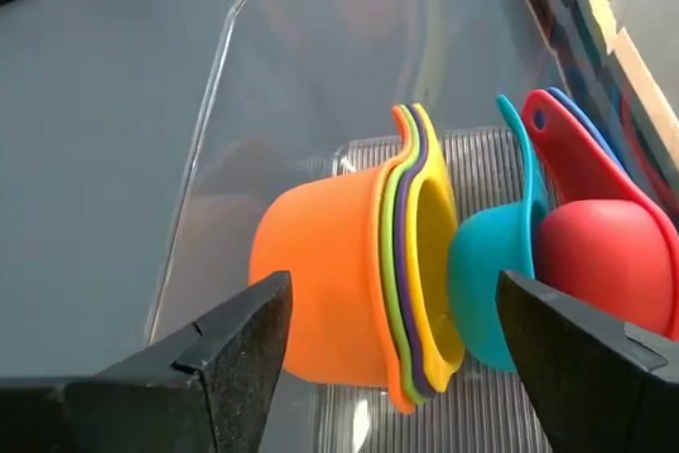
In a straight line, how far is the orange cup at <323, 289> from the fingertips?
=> 25 mm
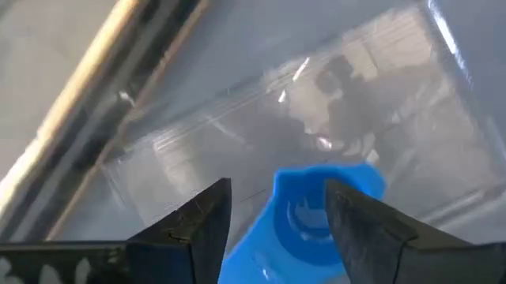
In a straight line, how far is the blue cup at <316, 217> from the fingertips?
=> 33 mm
